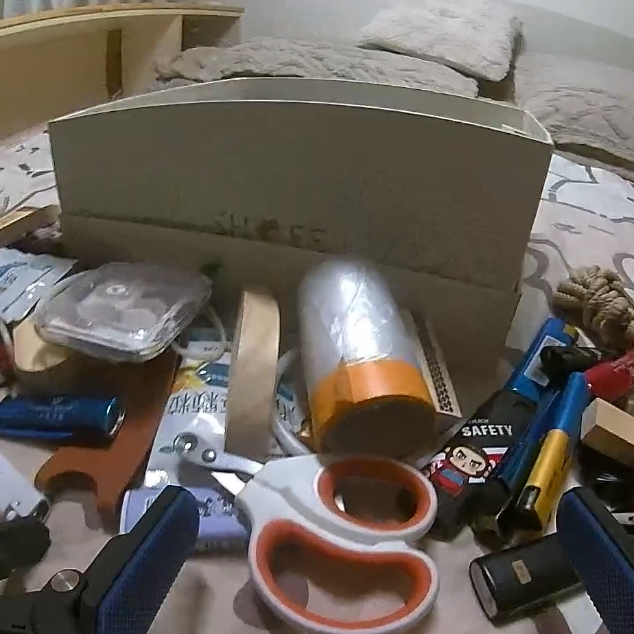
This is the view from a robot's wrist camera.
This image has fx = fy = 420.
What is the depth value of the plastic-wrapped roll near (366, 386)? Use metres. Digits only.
0.13
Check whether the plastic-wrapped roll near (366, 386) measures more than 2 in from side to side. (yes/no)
No.
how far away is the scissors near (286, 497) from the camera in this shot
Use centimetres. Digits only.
12
